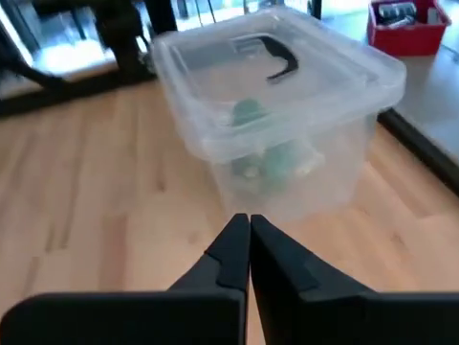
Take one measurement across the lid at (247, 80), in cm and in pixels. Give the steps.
Physical span ≈ 19.2 cm
Opposite edges: (171, 106), (362, 43)
Apparent span = √((362 − 171)² + (106 − 43)²) = 201 px
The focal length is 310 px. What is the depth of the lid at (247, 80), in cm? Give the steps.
Depth = focal length × physical span ÷ apparent span = 310 × 19.2 ÷ 201 = 29.6 cm
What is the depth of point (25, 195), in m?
0.460
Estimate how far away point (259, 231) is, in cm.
9.0
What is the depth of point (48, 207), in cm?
43.5
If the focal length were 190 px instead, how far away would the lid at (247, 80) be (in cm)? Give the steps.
Depth = focal length × physical span ÷ apparent span = 190 × 19.2 ÷ 201 = 18.1 cm
